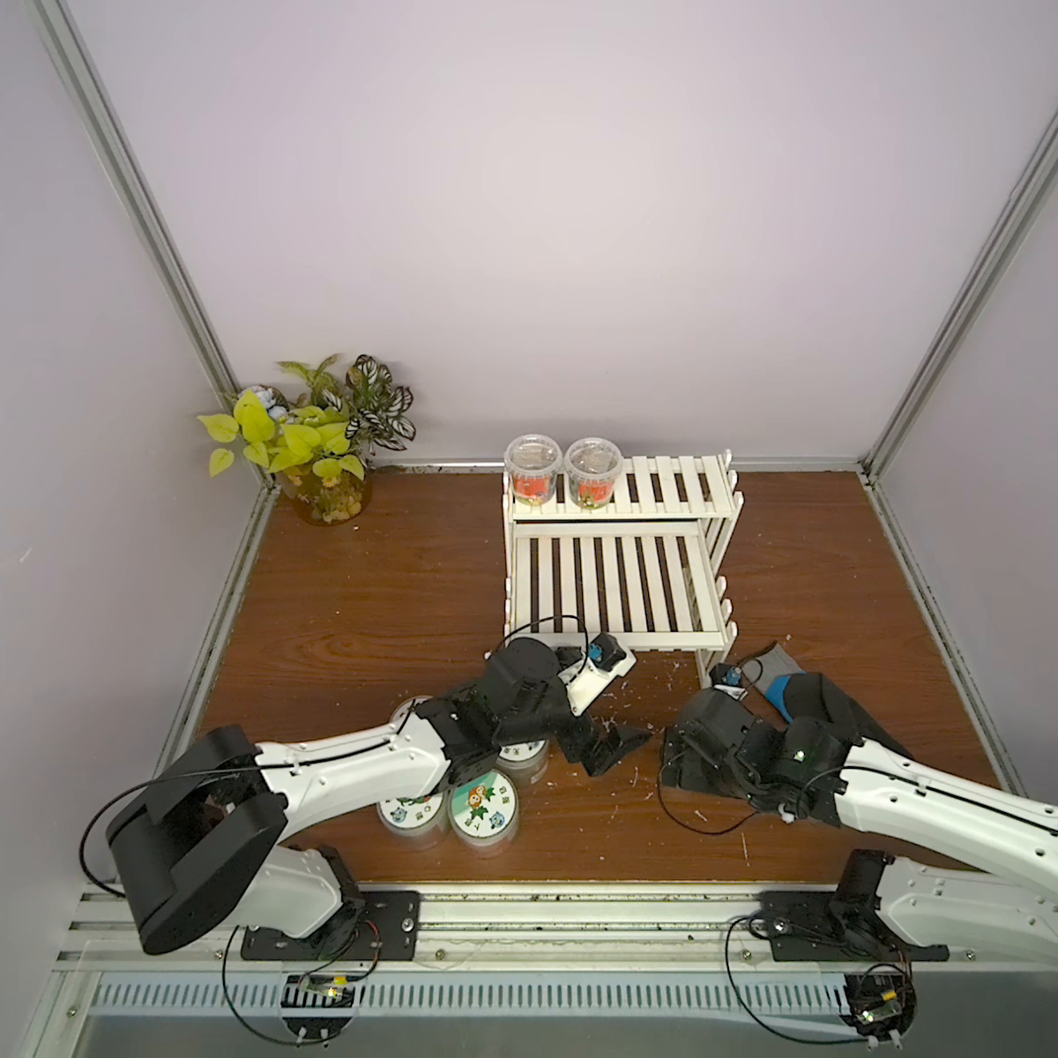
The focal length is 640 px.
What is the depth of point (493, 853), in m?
0.79
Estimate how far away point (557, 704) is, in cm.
71.2
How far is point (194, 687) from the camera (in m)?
1.01
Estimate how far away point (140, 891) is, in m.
0.43
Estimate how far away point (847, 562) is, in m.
1.10
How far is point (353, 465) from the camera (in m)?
0.97
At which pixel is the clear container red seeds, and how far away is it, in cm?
(533, 460), 76.8 cm
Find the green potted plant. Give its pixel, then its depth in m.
(318, 441), 0.978 m
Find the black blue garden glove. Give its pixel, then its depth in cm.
(810, 697), 92.3 cm
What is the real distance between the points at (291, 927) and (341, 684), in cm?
37.2
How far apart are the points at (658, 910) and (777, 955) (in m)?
0.14
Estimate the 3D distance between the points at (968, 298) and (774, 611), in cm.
55.7
